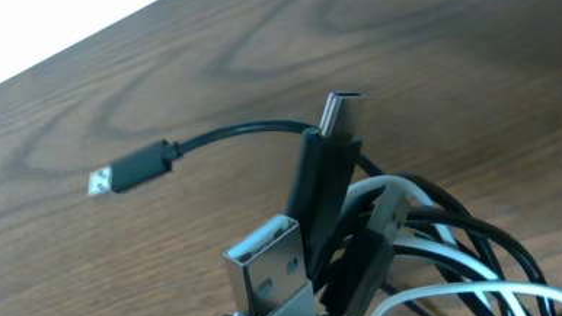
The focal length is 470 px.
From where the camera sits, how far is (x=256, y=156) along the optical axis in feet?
1.147

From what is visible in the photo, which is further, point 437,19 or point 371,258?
point 437,19

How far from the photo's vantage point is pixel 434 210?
12.8cm

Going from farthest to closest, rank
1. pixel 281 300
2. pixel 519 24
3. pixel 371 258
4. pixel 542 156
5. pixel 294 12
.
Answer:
pixel 294 12, pixel 519 24, pixel 542 156, pixel 371 258, pixel 281 300

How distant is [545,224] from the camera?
0.922ft

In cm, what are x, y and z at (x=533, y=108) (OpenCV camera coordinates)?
(16.4, -3.2, 30.8)

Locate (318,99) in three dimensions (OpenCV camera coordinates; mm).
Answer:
(27, -43, 353)

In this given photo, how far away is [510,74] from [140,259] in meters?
0.291

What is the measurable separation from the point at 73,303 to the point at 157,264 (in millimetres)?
73

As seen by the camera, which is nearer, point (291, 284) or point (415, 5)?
point (291, 284)

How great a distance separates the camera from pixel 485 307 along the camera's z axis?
141 millimetres

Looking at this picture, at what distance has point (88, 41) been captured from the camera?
1.447ft

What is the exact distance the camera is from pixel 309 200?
0.089m

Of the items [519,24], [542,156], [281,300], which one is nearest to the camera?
[281,300]

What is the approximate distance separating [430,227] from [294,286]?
0.065 metres

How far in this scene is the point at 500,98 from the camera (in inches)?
12.47

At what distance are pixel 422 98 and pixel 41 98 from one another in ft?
1.091

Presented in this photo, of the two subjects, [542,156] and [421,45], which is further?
[421,45]

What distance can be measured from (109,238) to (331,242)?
0.963 feet

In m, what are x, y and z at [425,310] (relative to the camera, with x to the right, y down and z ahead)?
(0.087, 0.092, 0.282)

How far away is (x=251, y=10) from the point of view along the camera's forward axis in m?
0.401

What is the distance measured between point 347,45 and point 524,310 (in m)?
0.263

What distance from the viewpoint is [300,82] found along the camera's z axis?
362 millimetres
